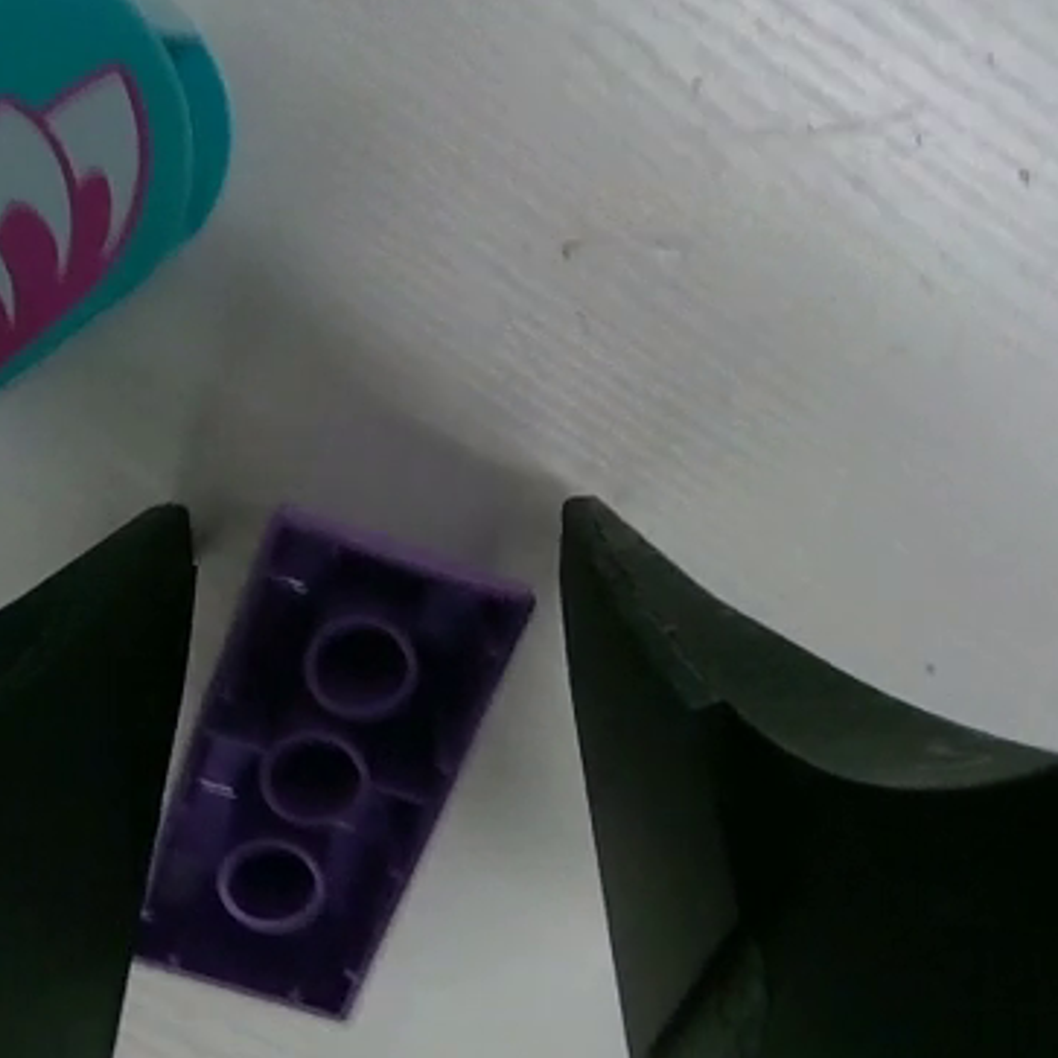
What would you say the width of the dark purple oblong plastic brick at (368, 651) is, in cm? No need to be exact. -> 3 cm.
depth of the dark purple oblong plastic brick at (368, 651)
Report lengths in cm. No need to be exact. -> 14 cm.
